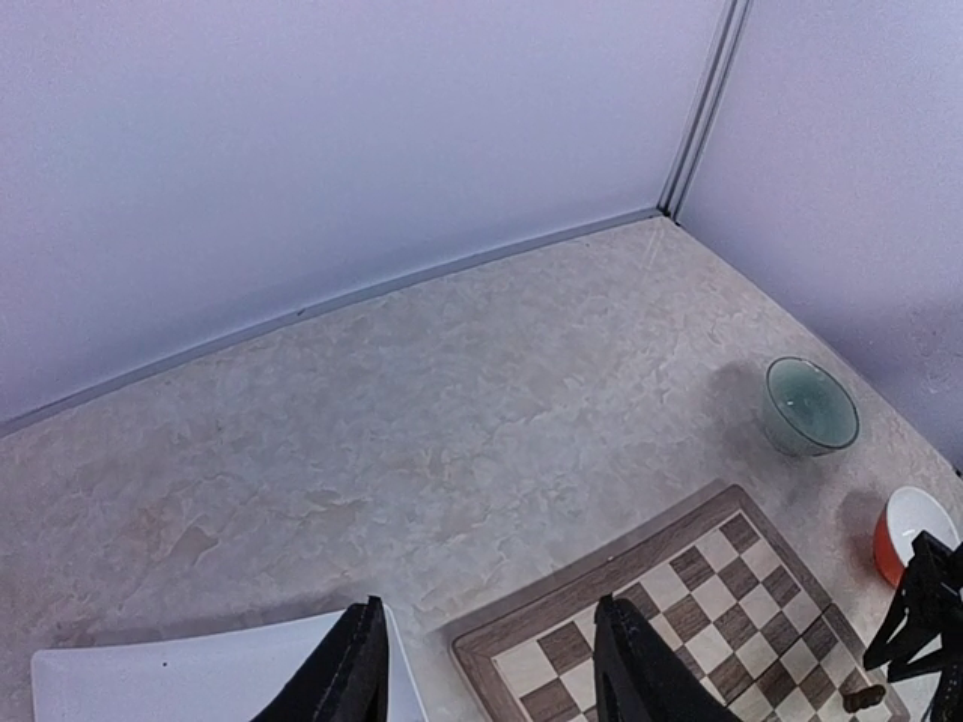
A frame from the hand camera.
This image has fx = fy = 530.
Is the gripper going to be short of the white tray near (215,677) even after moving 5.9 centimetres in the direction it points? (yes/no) Yes.
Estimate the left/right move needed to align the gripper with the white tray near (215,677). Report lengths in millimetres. 182 millimetres to the left to line up with the white tray near (215,677).
